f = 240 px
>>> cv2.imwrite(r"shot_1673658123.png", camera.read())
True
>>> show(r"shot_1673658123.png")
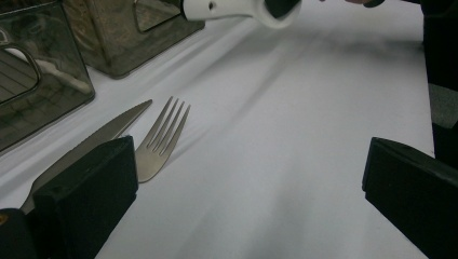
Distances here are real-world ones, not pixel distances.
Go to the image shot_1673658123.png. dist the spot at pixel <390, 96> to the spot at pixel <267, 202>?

About 18.5cm

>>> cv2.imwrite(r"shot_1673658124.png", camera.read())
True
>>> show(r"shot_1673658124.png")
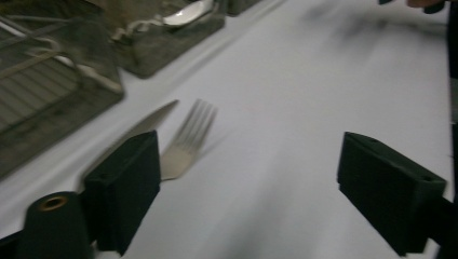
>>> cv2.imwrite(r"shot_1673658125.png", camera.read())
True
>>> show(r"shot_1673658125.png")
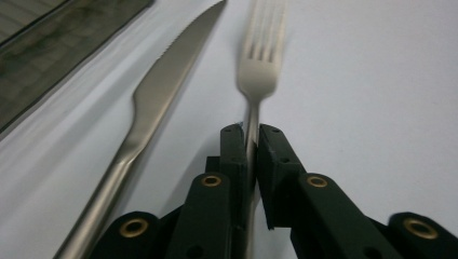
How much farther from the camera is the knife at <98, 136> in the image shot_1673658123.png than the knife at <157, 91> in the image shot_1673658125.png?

4.4cm

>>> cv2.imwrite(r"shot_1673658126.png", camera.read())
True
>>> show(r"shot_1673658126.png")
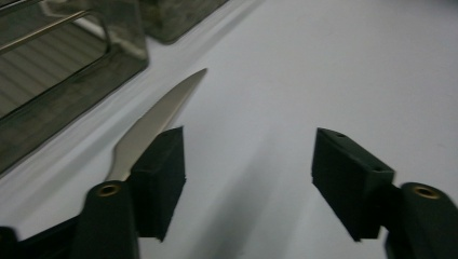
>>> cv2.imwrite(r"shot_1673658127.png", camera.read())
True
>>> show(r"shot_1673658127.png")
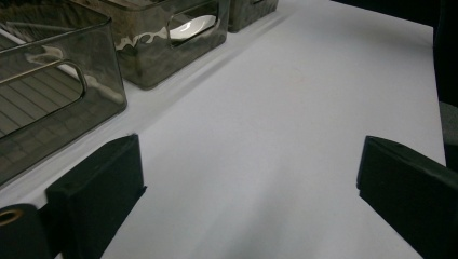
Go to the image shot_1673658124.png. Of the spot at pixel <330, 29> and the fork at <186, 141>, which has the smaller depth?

The fork at <186, 141>

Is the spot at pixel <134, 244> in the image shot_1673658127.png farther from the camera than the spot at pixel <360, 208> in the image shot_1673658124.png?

Yes

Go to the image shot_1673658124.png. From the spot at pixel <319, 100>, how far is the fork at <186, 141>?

About 13.5cm

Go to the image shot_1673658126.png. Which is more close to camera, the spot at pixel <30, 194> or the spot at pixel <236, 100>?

The spot at pixel <30, 194>

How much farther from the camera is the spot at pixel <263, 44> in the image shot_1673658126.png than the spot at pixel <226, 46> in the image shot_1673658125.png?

8.1cm

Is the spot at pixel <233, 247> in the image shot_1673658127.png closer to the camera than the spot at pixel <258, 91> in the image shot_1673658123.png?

Yes

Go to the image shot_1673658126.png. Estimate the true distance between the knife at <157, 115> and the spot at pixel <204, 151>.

About 4.4cm

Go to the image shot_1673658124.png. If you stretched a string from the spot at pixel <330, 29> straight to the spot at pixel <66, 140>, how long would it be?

About 34.0cm

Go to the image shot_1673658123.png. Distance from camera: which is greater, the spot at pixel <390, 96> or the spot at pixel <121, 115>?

The spot at pixel <390, 96>

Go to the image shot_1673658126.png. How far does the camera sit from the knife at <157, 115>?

About 16.9cm

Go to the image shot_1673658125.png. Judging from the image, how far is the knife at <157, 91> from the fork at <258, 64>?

About 6.2cm

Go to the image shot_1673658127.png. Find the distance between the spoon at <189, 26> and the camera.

About 24.1cm

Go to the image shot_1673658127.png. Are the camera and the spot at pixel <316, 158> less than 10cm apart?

No

